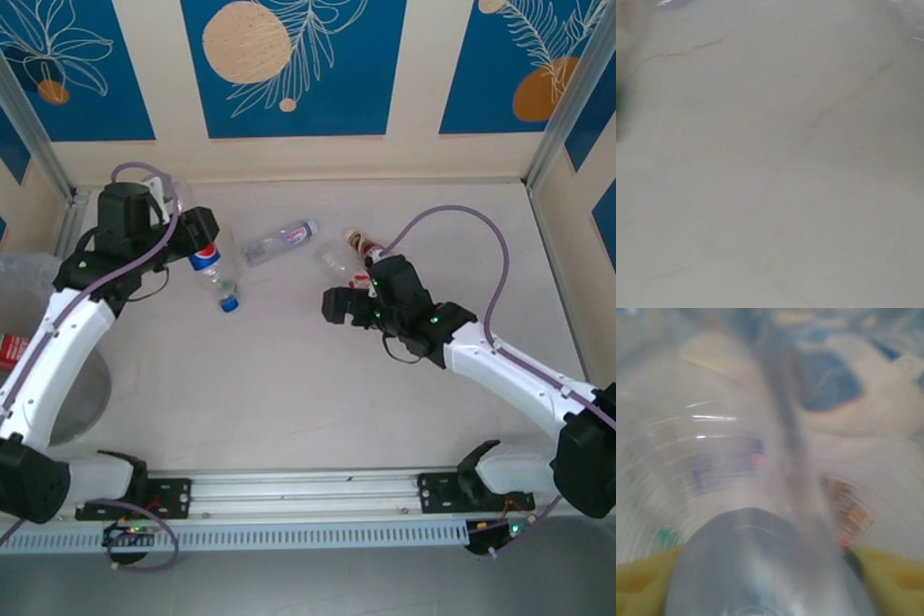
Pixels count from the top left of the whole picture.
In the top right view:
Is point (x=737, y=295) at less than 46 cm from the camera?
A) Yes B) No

A) Yes

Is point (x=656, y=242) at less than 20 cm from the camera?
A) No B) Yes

A) No

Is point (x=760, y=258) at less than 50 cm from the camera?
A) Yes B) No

A) Yes

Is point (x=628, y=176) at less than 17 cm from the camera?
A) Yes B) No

B) No

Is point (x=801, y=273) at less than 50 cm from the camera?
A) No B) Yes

B) Yes

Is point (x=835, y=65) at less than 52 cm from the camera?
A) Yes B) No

A) Yes

